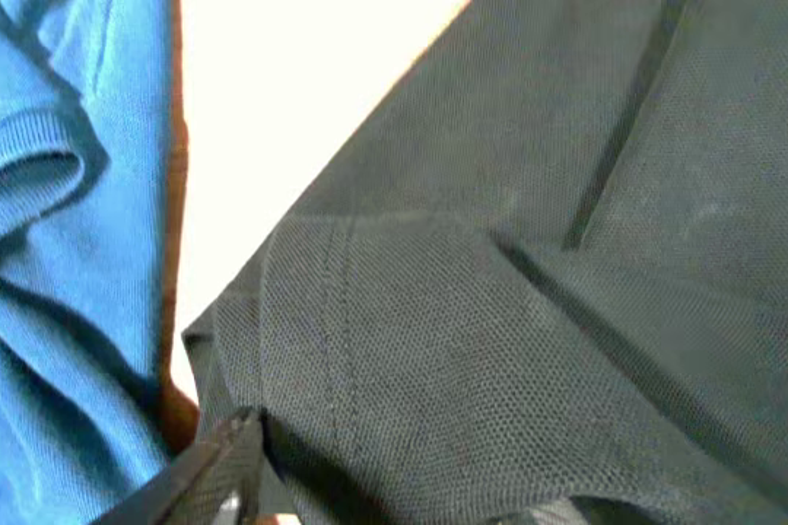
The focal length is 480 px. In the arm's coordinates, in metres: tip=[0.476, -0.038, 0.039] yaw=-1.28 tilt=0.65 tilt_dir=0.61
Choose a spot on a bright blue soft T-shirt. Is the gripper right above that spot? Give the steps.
Bright blue soft T-shirt: at (41, 73)
Where the gripper would land: (376, 430)
Error right in the image ≈ -0.129 m
Error up in the image ≈ 0.109 m
Image right, in the arm's axes = (cos(yaw), sin(yaw)) = (cos(-1.28), sin(-1.28)) = (0.287, -0.958)
Image up, in the arm's axes = (-sin(yaw), cos(yaw)) = (0.958, 0.287)
Move = error right × image right + error up × image up = -0.129 × (0.287, -0.958) + 0.109 × (0.958, 0.287) = (0.067, 0.155) m
New position = tip + move = (0.476, -0.038) + (0.067, 0.155) = (0.543, 0.117) m
Length of the move = √(0.067² + 0.155²) = 0.169 m
Lined up (within 0.02 m)? 0.169 ≥ 0.02, so no
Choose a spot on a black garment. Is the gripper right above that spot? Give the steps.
Black garment: at (515, 328)
Where the gripper would land: (376, 430)
Error right in the image ≈ 0.027 m
Error up in the image ≈ 0.020 m
Image right, in the arm's axes = (cos(yaw), sin(yaw)) = (cos(-1.28), sin(-1.28)) = (0.287, -0.958)
Image up, in the arm's axes = (-sin(yaw), cos(yaw)) = (0.958, 0.287)
Move = error right × image right + error up × image up = 0.027 × (0.287, -0.958) + 0.020 × (0.958, 0.287) = (0.027, -0.020) m
New position = tip + move = (0.476, -0.038) + (0.027, -0.020) = (0.503, -0.058) m
Length of the move = √(0.027² + (-0.020)²) = 0.034 m
Lined up (within 0.02 m)? 0.034 ≥ 0.02, so no
